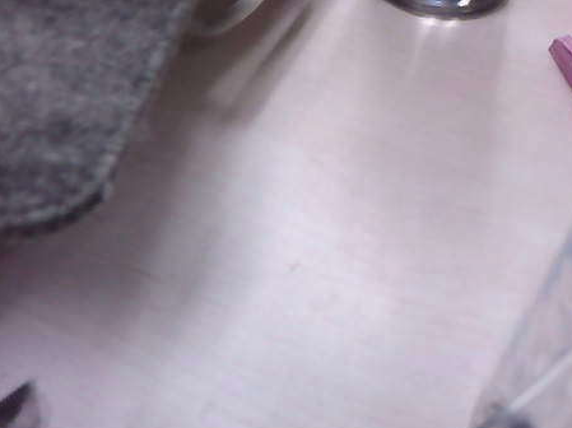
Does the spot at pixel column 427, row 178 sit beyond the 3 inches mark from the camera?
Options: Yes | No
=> Yes
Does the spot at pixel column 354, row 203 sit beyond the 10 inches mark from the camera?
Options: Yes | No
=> No
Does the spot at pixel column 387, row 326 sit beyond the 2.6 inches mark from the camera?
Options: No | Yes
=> Yes
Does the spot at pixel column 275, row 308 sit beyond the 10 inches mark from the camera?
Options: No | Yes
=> No
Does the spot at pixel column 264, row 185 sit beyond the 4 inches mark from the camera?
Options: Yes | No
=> Yes
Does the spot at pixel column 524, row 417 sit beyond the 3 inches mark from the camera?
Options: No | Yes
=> Yes
